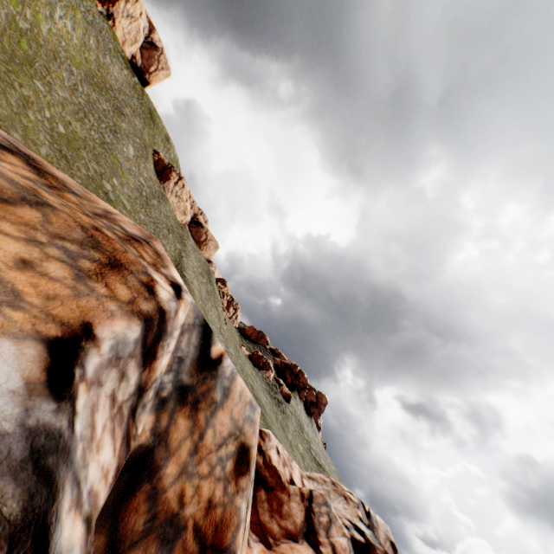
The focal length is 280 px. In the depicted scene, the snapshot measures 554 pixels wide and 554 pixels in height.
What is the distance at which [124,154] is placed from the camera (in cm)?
3859

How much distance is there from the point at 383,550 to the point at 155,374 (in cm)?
1431

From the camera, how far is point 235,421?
5.18 metres

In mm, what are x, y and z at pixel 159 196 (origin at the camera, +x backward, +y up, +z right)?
(-48781, 14253, -20656)

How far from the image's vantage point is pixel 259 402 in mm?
38469

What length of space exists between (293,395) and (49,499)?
63819mm

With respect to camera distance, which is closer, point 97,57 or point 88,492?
point 88,492

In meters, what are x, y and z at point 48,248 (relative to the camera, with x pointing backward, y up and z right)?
(-2.66, 0.27, -2.19)

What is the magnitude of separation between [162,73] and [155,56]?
342 centimetres

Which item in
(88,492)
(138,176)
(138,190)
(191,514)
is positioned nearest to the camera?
(88,492)

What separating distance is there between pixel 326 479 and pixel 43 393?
1782cm

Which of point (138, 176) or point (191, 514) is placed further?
point (138, 176)

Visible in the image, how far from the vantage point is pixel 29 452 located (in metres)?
1.59

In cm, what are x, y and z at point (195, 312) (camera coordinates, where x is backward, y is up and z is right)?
(-455, -58, -135)

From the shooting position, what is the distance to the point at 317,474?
1583cm

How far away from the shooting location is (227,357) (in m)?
5.17

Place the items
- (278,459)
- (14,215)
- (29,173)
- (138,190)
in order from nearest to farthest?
(14,215), (29,173), (278,459), (138,190)

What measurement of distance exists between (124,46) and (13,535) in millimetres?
85705

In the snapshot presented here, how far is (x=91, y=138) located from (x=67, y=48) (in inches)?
442

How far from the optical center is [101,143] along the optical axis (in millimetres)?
32219

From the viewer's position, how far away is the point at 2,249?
2270 mm

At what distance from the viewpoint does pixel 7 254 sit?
228cm

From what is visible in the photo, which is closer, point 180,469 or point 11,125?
point 180,469
